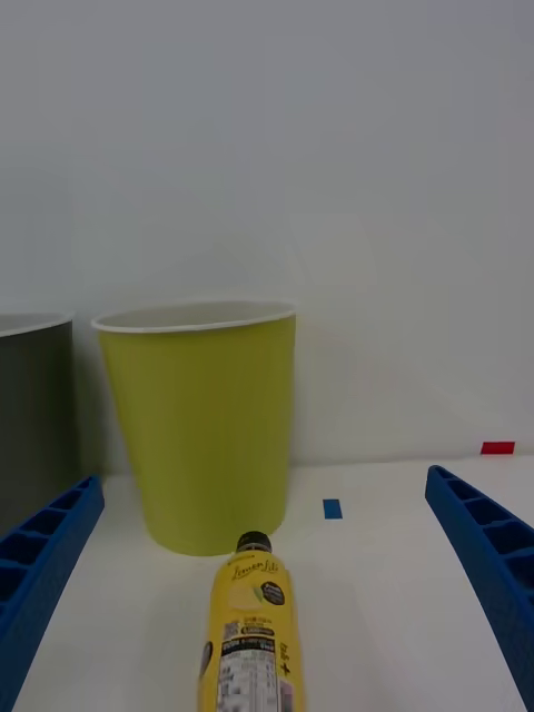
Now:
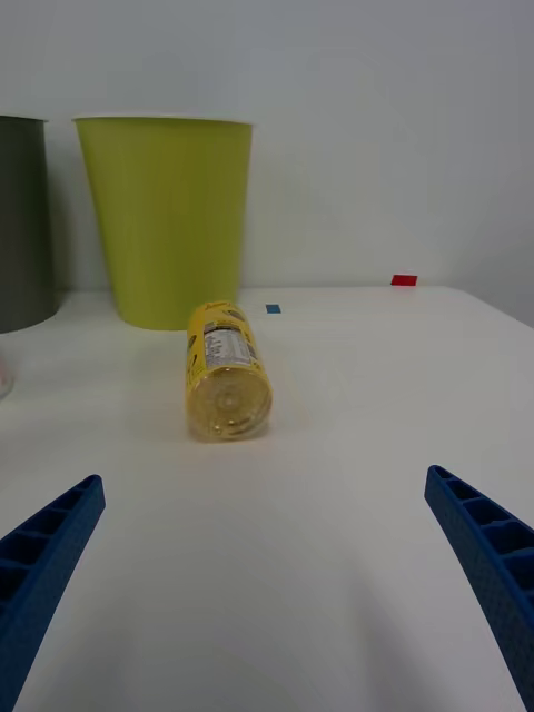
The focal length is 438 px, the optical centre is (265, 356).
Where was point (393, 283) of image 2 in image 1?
[484, 452]
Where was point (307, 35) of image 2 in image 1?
[357, 200]
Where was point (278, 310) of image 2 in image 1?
[338, 512]
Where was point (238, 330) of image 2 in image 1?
[271, 646]
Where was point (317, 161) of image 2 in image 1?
[378, 326]
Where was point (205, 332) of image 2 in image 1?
[223, 648]
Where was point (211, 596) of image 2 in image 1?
out of view
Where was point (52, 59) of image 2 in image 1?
[89, 253]
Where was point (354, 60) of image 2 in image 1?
[413, 219]
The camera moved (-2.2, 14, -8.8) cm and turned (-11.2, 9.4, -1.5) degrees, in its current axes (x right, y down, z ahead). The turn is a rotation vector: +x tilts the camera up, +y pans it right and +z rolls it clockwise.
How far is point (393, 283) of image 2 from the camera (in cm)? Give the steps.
Match in image 1: (484, 452)
Lens distortion: small
Without the rotation = (484, 452) rotated by (11.2, -9.4, 1.5) degrees = (395, 366)
Shift in y = 366 - 283 = 83 px
Pixels from centre = 366 - 356 = 10 px
Depth = (focal length × move down - pixels from centre × move ahead) / shift = (438 × 14 - 10 × (-8.8)) / 83 = (6132 - (-88)) / 83 = 6220 / 83 = 74.9 cm
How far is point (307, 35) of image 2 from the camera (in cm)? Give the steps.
Match in image 1: (357, 200)
Lens distortion: too large to triangulate
Depth by eye ≈ 55.2 cm
